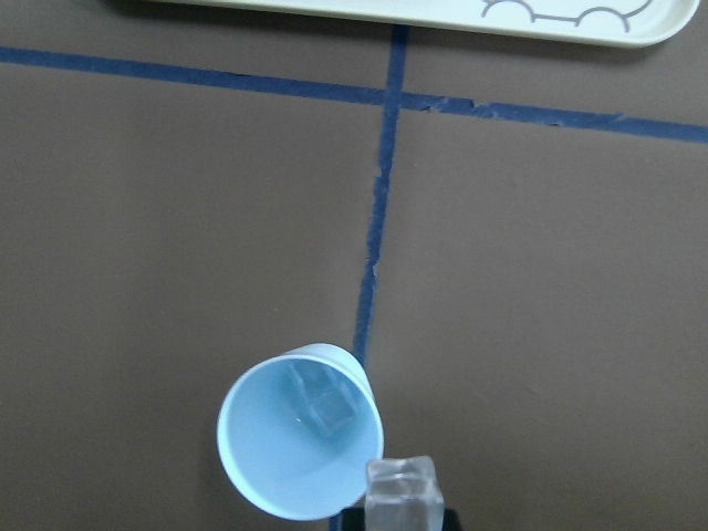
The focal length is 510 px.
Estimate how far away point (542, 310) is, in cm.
30.8
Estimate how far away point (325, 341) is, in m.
0.317
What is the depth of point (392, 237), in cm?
31.1
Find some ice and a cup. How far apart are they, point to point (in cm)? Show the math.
Ice: at (404, 498), depth ~ 14.8 cm
Cup: at (299, 425), depth ~ 30.8 cm
Gap in the image plane ~ 5.6 cm
Depth gap = 30.8 - 14.8 = 16.0 cm
Distance = sqrt(gap in the image plane**2 + depth gap**2) = sqrt(5.6**2 + 16.0**2) = 17.0 cm
